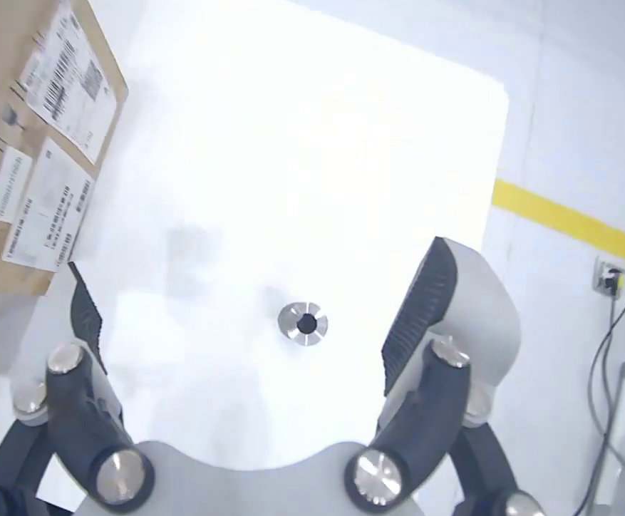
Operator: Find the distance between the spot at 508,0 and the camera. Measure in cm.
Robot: 130.9 cm
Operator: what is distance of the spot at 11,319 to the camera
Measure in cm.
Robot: 29.7 cm
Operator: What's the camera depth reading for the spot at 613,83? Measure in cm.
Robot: 136.9 cm
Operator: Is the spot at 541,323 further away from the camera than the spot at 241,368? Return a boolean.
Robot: true
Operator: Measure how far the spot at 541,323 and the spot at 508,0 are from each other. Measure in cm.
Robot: 123.8 cm
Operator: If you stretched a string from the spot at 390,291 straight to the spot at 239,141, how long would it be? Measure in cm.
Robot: 22.8 cm
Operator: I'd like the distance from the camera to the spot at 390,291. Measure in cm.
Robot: 37.9 cm
